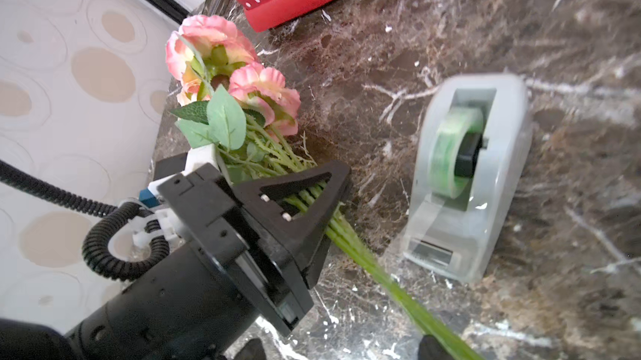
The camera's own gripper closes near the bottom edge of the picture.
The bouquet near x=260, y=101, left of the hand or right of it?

left

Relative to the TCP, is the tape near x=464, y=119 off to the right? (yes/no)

yes

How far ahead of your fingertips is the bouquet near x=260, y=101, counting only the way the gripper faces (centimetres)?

18.0 centimetres

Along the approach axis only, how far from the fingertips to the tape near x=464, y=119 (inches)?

3.3 inches

